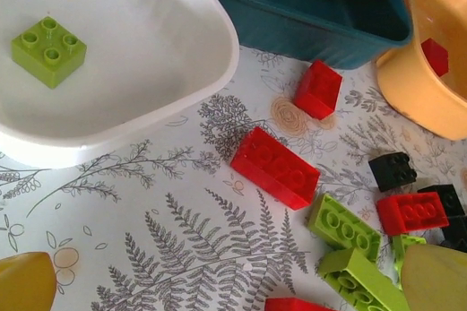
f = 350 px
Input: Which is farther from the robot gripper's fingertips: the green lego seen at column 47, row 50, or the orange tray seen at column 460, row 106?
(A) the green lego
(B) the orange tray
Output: (B) the orange tray
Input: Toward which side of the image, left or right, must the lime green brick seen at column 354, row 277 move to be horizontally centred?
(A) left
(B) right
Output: (A) left
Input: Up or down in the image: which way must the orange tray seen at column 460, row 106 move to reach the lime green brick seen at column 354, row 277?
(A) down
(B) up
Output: (A) down
